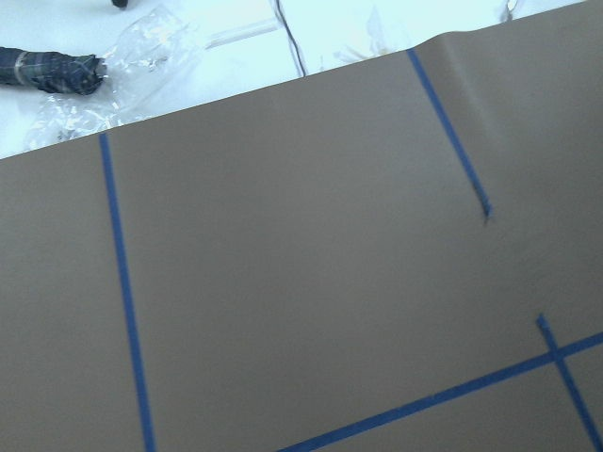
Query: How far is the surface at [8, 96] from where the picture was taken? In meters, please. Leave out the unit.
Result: 0.651
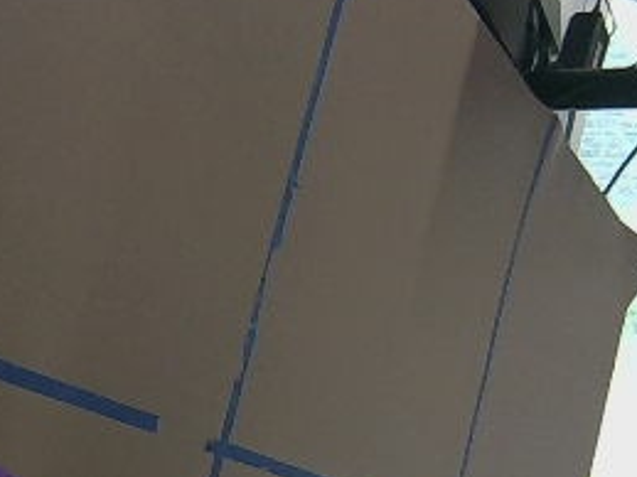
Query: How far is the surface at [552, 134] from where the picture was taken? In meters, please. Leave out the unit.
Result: 1.167
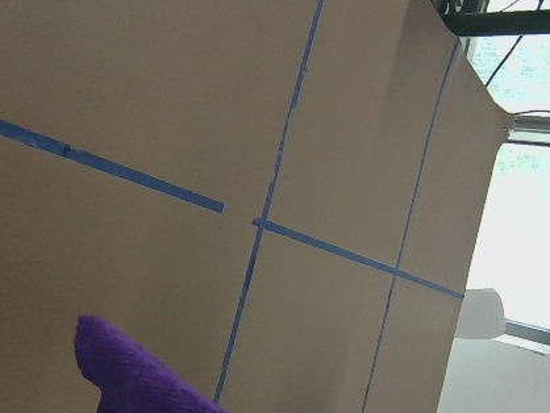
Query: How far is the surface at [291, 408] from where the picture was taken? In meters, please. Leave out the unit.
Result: 0.782
